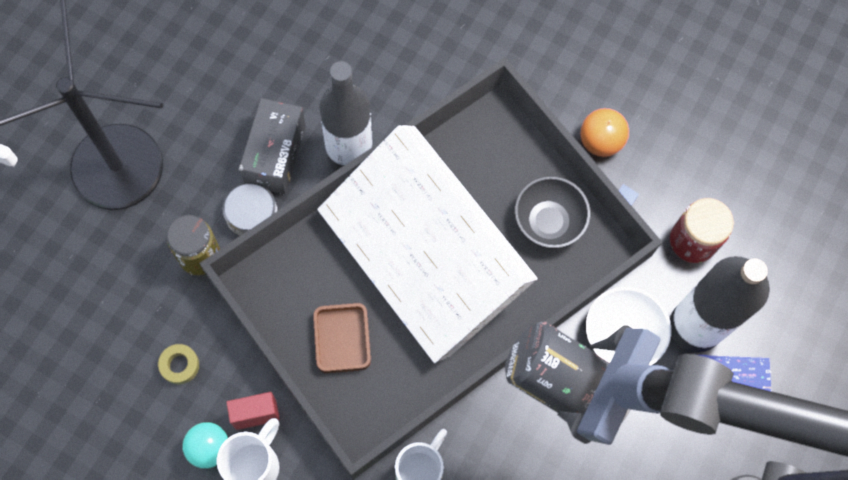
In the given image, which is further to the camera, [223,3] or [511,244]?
[223,3]

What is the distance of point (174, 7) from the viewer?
1.925 metres

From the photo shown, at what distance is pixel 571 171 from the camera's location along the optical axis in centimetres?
184.2

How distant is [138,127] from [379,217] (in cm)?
45.8

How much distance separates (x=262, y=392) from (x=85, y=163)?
48.4cm

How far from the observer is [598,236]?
1.807 meters

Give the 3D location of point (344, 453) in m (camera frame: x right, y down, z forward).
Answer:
(-0.116, 0.312, 1.617)

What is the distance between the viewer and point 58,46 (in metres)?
1.897

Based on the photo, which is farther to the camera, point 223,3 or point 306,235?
point 223,3

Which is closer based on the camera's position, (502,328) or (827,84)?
(502,328)

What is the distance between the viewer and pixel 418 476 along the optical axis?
66.08 inches

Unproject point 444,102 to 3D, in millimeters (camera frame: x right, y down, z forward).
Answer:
(33, -224, 1797)

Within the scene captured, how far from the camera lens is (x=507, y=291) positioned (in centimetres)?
163.0

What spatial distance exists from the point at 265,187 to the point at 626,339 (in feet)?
2.429

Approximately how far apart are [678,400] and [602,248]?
701 mm

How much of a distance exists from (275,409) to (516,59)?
2.385ft

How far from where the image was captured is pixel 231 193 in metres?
1.782

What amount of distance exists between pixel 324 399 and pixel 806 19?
1.070 meters

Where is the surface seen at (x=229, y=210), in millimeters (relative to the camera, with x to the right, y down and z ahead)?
(-312, -47, 1773)

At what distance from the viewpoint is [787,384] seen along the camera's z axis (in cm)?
174.0

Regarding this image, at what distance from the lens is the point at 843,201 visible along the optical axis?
184.0cm
